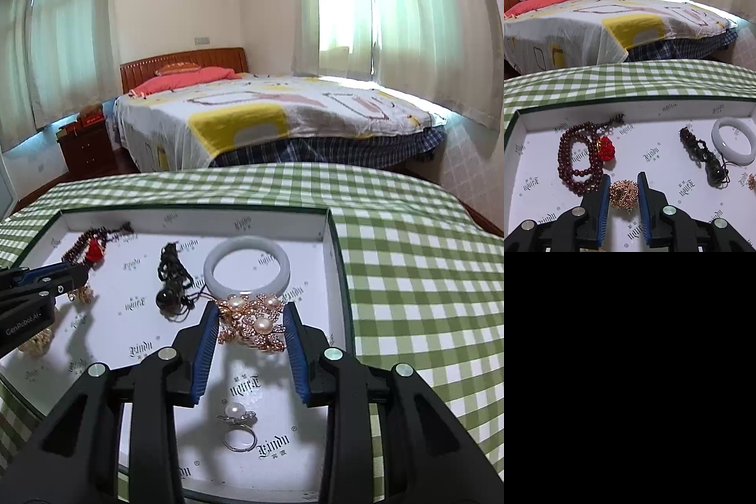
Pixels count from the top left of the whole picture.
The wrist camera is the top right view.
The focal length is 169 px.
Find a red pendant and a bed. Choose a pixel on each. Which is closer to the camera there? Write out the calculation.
Red pendant: at (606, 148), depth ≈ 14.9 cm
Bed: at (608, 24), depth ≈ 31.5 cm
Comparison: 14.9 < 31.5
Answer: red pendant
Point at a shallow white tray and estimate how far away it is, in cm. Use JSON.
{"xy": [523, 145], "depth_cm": 17.2}
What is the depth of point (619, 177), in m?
0.152
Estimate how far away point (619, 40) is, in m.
0.345
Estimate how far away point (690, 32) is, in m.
0.549
